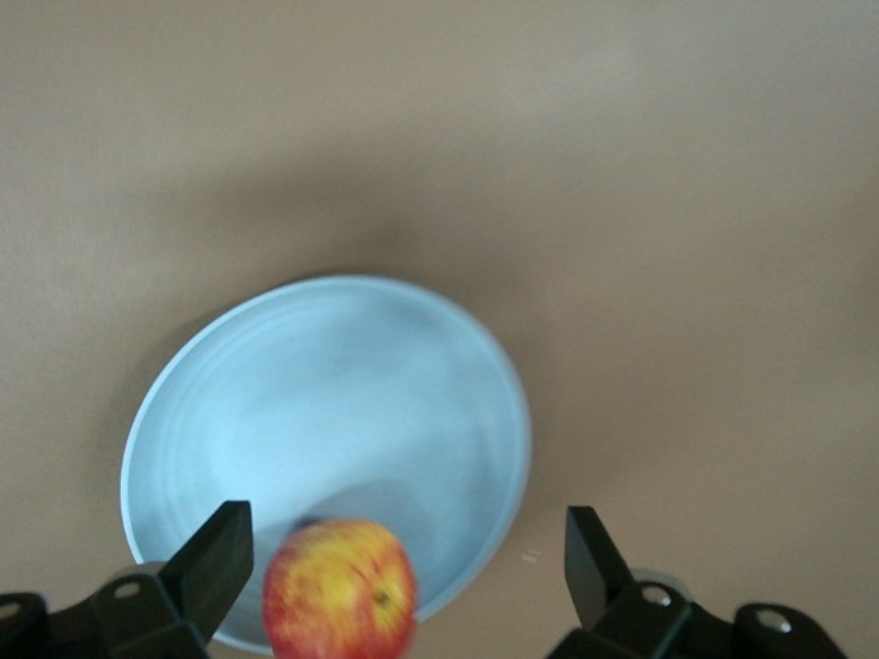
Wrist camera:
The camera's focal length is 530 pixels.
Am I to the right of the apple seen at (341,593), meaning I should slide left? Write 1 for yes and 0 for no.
1
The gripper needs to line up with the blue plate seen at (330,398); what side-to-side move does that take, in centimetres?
Left by 4.8 cm.
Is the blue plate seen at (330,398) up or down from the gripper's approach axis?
Up.
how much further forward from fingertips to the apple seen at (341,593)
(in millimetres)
Roughly 72 mm.
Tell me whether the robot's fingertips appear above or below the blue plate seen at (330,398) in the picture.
Below.
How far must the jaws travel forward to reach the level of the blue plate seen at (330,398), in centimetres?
Roughly 11.0 cm.
